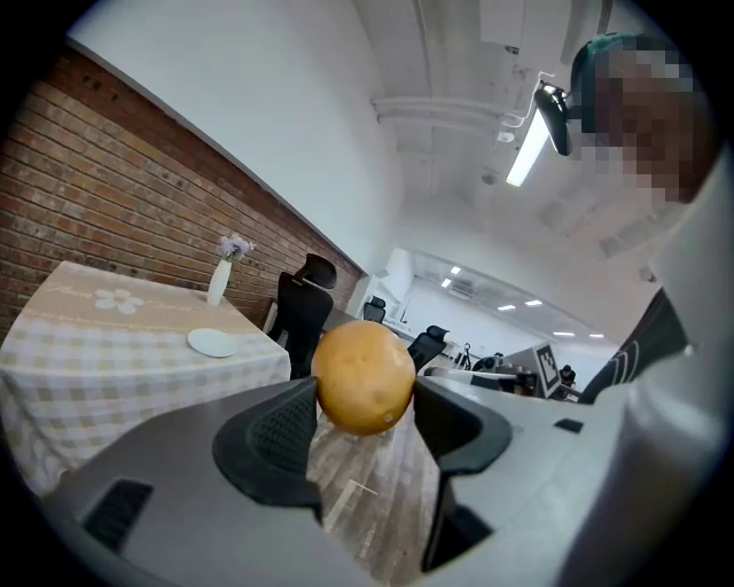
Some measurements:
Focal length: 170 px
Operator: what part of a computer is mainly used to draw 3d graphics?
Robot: the gpu, or graphics card
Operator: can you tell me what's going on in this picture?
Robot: a gripper is holding an orange in an office-like room, with a cloth-covered table by a brick wall on the left and a person with a blurred face at the upper right.
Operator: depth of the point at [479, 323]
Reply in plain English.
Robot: I'd say 4.5 m.
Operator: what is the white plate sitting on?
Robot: the white plate is on the table covered with a checkered cloth.
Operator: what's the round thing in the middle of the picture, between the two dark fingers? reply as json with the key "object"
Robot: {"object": "orange"}
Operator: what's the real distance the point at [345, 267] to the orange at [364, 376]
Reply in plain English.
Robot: approx 2.3 m
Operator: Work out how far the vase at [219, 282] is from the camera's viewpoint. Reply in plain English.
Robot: It's roughly 0.6 m from the lens.
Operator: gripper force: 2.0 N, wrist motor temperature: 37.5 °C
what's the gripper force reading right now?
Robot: the gripper force is 2.0 N.
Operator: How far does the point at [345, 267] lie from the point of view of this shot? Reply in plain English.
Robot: 2.3 m, roughly.
